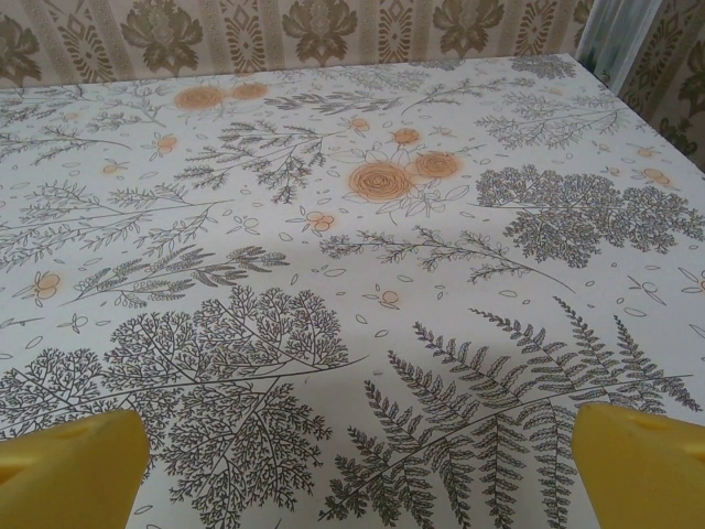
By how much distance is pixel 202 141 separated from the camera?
1.006 feet

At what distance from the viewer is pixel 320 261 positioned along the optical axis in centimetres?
22.9

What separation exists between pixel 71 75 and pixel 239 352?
14.49 inches

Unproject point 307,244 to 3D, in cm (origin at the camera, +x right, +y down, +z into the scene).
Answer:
(-2.6, -1.1, 23.8)

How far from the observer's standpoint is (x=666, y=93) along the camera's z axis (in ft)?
1.265

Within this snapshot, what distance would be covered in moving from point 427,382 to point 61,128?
0.325 m

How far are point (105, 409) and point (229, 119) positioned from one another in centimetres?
22.8

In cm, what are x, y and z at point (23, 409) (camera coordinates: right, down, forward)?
(-13.6, 6.0, 17.4)

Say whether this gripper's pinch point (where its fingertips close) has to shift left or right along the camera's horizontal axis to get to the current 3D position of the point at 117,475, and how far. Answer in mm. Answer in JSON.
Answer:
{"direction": "left", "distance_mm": 48}

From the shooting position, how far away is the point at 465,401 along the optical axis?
0.177m

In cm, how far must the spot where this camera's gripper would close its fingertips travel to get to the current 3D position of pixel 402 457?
8.0

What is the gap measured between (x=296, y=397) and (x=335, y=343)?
1.18 inches

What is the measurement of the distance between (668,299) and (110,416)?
24.1 centimetres

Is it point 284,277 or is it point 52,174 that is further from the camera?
point 52,174

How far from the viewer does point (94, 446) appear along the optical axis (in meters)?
0.077

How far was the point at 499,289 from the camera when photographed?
21.7 cm

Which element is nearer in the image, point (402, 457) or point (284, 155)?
point (402, 457)

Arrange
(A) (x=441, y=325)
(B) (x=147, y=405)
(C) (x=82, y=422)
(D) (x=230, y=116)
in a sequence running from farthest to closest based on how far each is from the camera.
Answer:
(D) (x=230, y=116) → (A) (x=441, y=325) → (B) (x=147, y=405) → (C) (x=82, y=422)

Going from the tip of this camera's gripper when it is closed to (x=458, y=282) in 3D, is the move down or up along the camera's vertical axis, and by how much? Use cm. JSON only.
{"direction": "up", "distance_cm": 2.6}

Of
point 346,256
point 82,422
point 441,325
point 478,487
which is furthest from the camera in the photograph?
point 346,256

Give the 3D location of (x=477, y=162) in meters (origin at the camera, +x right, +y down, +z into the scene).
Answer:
(0.082, -0.069, 0.290)

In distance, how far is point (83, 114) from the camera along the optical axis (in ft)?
1.098

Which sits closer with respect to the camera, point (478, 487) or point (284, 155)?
point (478, 487)

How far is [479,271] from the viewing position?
0.737 feet

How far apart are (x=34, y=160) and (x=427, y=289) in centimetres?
28.1

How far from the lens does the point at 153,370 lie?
0.611 feet

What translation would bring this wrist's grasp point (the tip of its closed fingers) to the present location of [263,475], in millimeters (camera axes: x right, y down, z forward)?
(-35, 42, 65)
